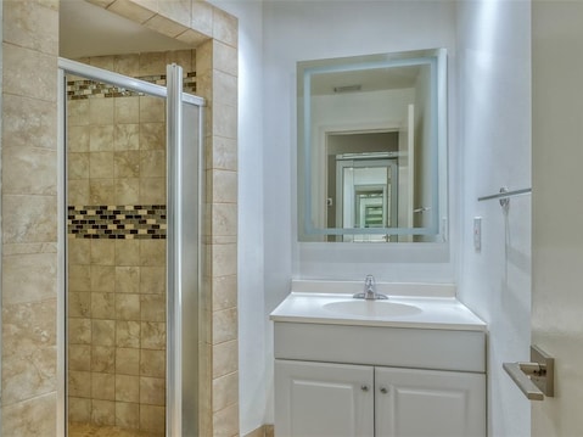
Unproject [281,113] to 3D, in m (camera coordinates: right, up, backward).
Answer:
(-0.06, 0.59, -2.17)

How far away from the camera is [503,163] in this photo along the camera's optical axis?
4.19 ft

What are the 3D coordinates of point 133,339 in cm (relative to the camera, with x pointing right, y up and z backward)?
(-70, -53, -168)

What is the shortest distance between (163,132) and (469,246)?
1411 millimetres

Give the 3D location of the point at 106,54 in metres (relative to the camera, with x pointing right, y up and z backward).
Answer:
(-1.08, 0.96, -2.22)

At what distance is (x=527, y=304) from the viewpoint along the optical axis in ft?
3.52

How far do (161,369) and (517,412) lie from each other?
138 cm

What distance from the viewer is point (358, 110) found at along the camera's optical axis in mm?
2093

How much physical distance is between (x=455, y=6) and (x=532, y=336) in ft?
6.15

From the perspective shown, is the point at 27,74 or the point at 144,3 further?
the point at 144,3

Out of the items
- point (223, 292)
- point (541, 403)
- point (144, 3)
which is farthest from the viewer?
point (223, 292)

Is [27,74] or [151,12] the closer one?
[27,74]

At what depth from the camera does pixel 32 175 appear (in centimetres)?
120

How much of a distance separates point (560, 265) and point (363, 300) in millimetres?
1421

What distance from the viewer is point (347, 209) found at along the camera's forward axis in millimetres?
2094

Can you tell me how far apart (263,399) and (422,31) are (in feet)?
7.11

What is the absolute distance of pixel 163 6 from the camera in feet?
5.29

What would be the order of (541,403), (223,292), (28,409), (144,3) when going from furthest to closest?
(223,292) > (144,3) > (28,409) > (541,403)

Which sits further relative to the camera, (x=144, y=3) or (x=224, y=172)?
(x=224, y=172)

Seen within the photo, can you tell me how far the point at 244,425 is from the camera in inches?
78.1

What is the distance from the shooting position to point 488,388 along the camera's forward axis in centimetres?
147

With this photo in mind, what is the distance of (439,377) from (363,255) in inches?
29.2

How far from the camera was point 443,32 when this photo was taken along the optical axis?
2006 mm
